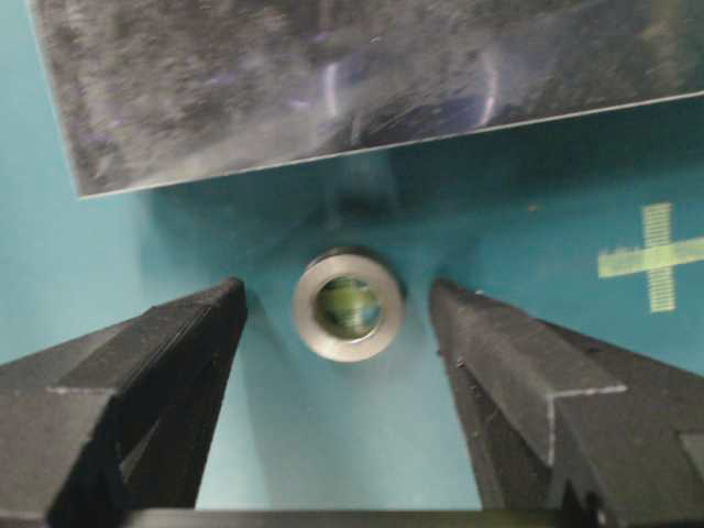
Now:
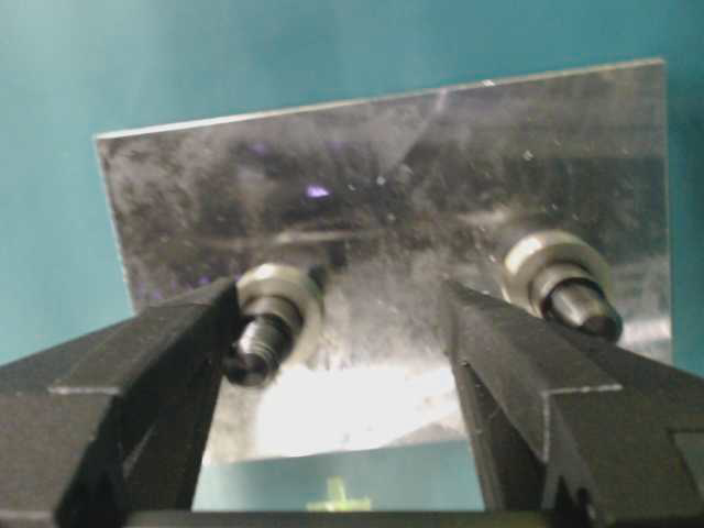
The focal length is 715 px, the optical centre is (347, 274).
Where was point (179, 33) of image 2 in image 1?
out of view
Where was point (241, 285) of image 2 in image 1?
moved
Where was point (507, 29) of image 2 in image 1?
out of view
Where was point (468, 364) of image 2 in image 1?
on the gripper
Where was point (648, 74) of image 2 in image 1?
out of view
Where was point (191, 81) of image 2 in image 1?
out of view
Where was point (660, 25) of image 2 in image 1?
out of view
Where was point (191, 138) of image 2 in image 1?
out of view
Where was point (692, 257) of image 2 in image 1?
out of view
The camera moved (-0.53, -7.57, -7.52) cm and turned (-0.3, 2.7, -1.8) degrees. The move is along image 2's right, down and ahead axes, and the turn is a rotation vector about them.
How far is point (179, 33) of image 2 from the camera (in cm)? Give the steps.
In image 1: out of view, so can't triangulate
Depth ~ 20.7 cm
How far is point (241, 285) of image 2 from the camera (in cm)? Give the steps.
In image 1: it moved, so can't triangulate
Depth ~ 17.8 cm
